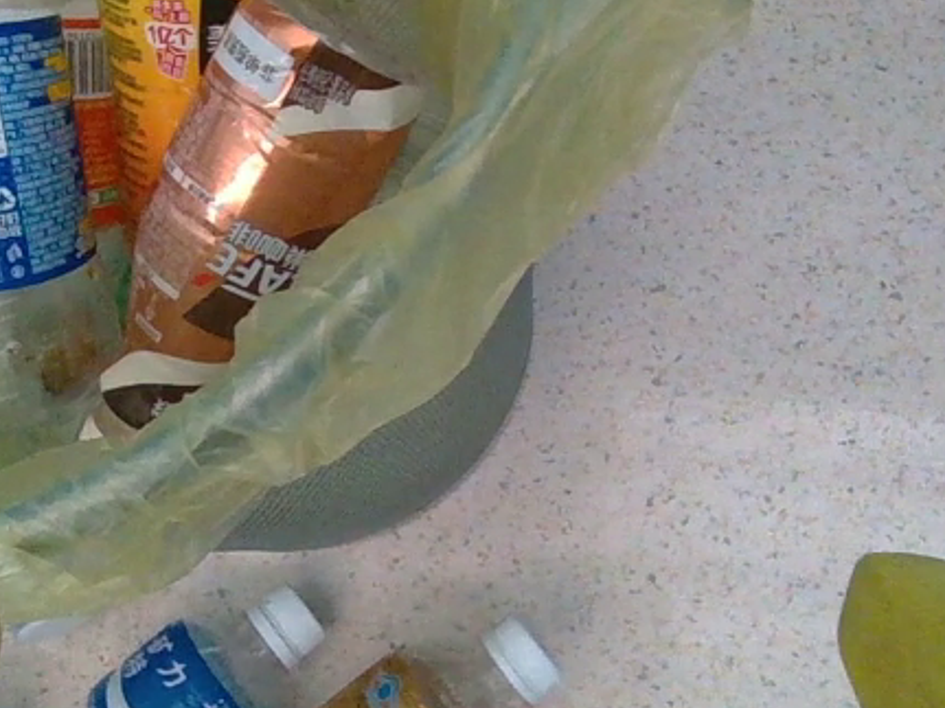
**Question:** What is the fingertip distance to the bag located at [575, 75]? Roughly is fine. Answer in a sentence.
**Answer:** The gap from the gripper tips to the bag located at [575, 75] is around 6 centimeters.

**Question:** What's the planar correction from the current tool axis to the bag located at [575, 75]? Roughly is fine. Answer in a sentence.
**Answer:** To line the gripper up with the bag located at [575, 75] in its own frame, it should move 2 centimeters right and 5 centimeters up.

